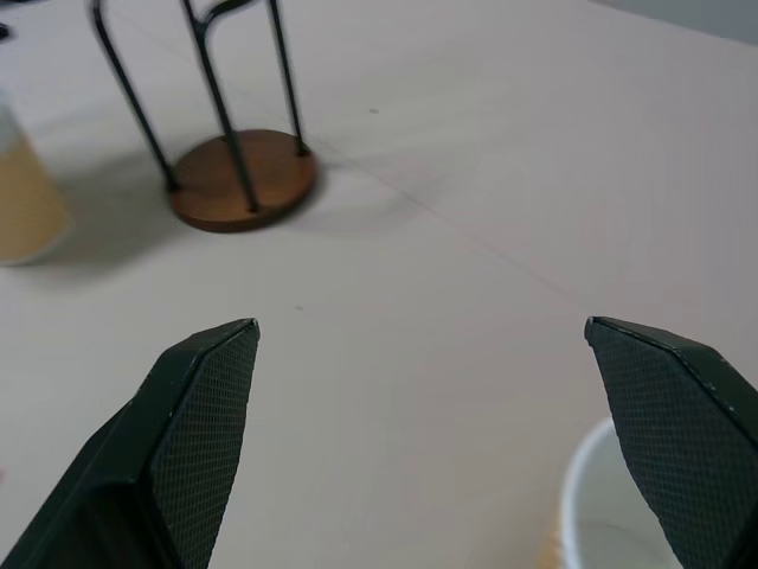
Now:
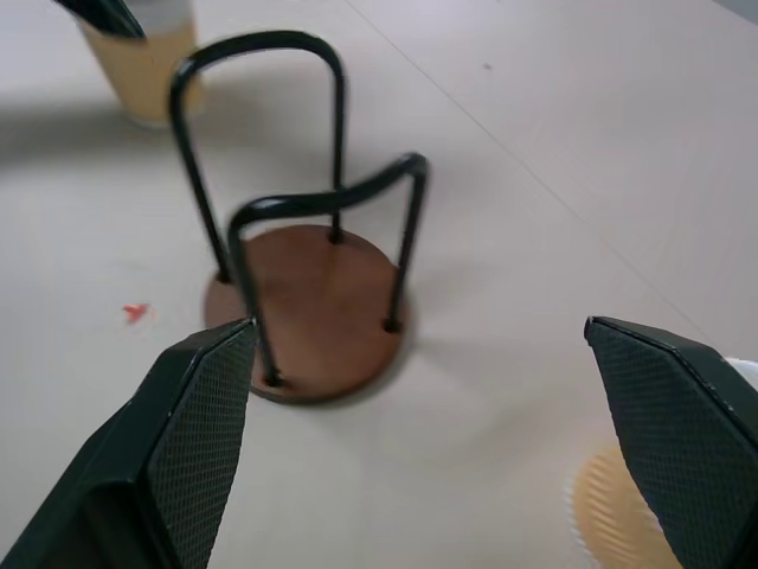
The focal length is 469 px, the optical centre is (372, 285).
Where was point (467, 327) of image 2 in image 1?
[380, 387]
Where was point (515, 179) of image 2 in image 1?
[412, 208]
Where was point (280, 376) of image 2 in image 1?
hidden
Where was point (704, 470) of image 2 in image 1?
on the gripper
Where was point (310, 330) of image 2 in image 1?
hidden
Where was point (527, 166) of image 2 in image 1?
[423, 192]
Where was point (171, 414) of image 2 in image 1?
on the gripper
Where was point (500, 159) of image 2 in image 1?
[393, 191]
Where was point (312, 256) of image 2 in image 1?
hidden
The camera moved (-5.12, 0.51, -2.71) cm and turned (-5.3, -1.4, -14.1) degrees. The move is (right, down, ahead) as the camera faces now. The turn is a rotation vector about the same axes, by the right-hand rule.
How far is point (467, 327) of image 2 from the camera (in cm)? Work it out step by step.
In image 1: (380, 387)
Lens distortion: small
Without the rotation = (380, 387) rotated by (5.3, 1.4, 14.1) degrees = (372, 343)
Disparity in x = 372 − 467 = -95 px
Pixels from centre = 372 − 372 = 0 px
Depth = (focal length × move right − pixels from centre × move ahead) / disparity = (469 × (-5.12) − 0 × (-2.71)) / (-95) = (-2401.28 − 0) / (-95) = -2401.28 / (-95) = 25.3 cm
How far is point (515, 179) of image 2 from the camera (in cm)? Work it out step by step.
In image 1: (412, 208)
Lens distortion: small
Without the rotation = (412, 208) rotated by (5.3, 1.4, 14.1) degrees = (448, 177)
Disparity in x = 448 − 515 = -67 px
Pixels from centre = 448 − 372 = 76 px
Depth = (focal length × move right − pixels from centre × move ahead) / disparity = (469 × (-5.12) − 76 × (-2.71)) / (-67) = (-2401.28 − (-205.96)) / (-67) = -2195.32 / (-67) = 32.8 cm
